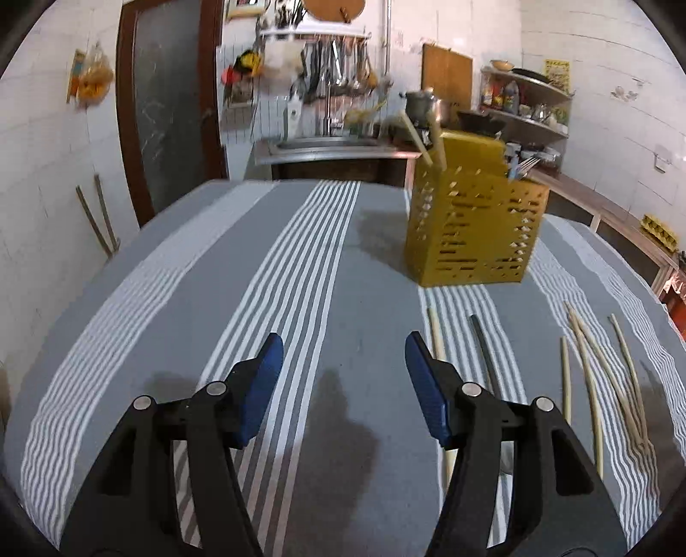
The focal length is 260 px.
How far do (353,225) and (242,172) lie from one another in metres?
1.248

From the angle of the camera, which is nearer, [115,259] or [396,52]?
[115,259]

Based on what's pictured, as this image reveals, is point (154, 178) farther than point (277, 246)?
Yes

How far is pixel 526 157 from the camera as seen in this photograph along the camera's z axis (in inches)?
56.09

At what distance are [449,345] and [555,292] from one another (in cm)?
20.4

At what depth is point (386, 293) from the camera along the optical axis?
10.67 inches

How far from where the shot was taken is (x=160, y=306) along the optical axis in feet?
0.767

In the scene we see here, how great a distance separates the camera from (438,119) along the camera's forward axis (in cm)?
110.6

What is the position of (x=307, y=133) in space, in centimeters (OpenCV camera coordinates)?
(-19.5, -78.8, 133.3)

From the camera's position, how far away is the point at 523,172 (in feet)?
0.872

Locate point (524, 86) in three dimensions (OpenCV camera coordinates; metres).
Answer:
(1.326, -1.361, 1.207)

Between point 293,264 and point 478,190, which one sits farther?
point 293,264

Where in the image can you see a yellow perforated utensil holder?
[474, 220]

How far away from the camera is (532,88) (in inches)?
46.55

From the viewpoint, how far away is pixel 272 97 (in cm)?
116.6

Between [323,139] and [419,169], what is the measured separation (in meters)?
1.115

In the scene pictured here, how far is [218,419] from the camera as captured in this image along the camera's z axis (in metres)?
0.063

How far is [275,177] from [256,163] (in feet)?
0.343

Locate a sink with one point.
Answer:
(326, 143)
